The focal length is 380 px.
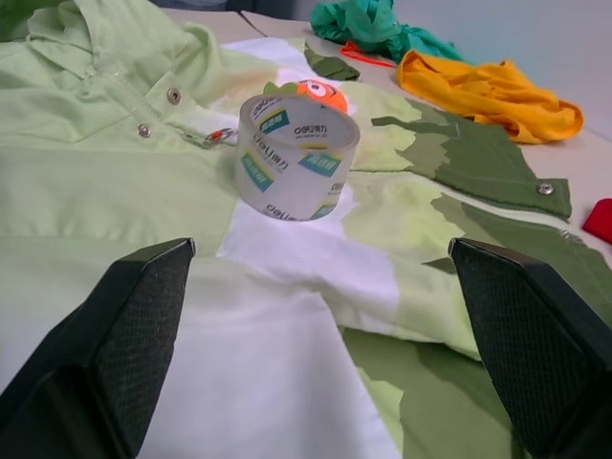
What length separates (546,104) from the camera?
514 millimetres

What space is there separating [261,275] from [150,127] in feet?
0.536

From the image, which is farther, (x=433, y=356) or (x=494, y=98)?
(x=494, y=98)

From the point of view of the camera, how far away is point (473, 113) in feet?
1.669

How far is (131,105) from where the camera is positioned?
287 millimetres

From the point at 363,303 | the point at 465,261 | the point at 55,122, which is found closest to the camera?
the point at 465,261

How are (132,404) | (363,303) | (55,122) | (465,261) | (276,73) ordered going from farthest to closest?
1. (276,73)
2. (55,122)
3. (363,303)
4. (465,261)
5. (132,404)

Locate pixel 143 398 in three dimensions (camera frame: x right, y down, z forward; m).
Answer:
(-0.029, 0.032, 0.070)

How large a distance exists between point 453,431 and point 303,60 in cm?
48.2

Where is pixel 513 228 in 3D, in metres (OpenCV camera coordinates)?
(0.173, -0.001, 0.307)

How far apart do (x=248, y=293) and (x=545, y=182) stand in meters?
0.347

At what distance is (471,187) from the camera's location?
1.130 ft

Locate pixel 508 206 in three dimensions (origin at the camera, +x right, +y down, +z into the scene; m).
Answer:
(0.187, -0.021, 0.340)

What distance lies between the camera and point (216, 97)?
344 millimetres

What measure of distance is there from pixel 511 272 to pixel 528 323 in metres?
0.010

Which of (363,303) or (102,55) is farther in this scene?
(102,55)

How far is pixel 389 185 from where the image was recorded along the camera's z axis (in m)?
0.310

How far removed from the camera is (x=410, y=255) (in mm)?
239

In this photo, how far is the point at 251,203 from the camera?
0.815ft

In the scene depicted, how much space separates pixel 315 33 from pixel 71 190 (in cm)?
63.9

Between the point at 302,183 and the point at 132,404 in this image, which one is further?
the point at 302,183

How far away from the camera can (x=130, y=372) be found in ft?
0.213

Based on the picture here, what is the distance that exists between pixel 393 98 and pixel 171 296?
457 mm
